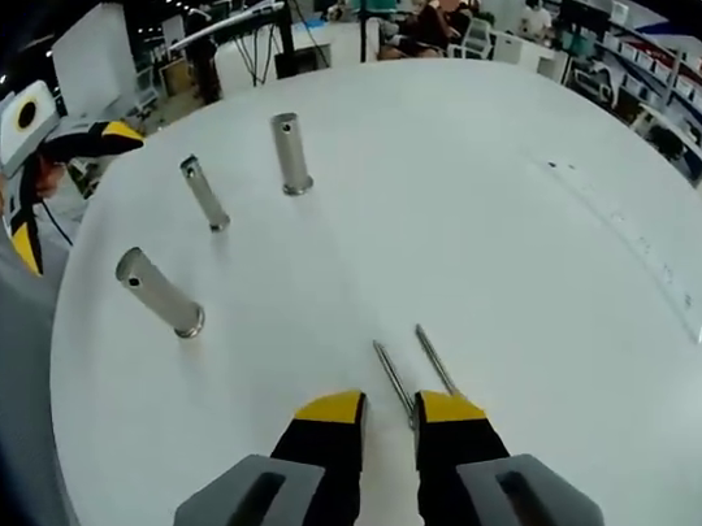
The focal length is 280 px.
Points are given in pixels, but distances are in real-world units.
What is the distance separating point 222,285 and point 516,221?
0.22m

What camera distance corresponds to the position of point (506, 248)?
0.551 ft

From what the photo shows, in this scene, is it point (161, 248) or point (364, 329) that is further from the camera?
point (161, 248)

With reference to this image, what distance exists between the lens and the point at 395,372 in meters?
0.13

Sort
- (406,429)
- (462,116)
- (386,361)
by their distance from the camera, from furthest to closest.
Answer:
(462,116)
(386,361)
(406,429)

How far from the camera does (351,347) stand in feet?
0.45

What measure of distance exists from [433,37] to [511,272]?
2.44 meters

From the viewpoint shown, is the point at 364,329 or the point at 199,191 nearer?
the point at 364,329

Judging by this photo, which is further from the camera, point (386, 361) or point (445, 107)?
point (445, 107)

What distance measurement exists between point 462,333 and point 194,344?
15.7cm

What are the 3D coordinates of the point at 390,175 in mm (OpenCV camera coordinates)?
(32, -73, 221)

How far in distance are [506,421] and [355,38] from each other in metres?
2.14

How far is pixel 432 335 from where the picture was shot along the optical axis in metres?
0.14

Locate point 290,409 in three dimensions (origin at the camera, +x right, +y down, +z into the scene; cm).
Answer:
(-3.1, 7.2, 12.0)

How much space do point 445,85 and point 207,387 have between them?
51.7cm

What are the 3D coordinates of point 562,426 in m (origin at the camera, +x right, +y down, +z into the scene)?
(0.111, 0.088, 0.095)

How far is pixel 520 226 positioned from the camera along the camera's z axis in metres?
0.18

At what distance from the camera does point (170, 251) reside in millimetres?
193

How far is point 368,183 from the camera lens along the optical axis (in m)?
0.22

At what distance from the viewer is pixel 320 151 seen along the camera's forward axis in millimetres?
255

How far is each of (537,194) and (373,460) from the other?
24.2 centimetres

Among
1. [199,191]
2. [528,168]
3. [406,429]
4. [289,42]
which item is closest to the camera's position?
[406,429]

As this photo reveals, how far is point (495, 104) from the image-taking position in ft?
1.10
